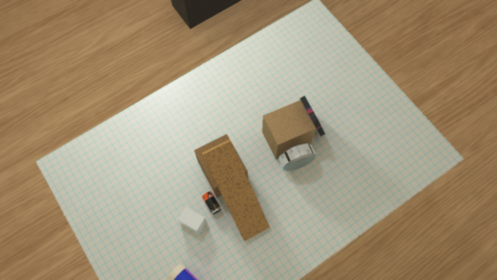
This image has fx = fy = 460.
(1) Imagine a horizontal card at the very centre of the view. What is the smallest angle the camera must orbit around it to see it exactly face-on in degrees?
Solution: 22°
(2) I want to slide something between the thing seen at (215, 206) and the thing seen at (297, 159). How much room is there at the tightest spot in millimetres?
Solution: 172 mm
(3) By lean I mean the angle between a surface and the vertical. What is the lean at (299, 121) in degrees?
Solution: 90°
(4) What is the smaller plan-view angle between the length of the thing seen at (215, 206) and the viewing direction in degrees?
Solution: 31°
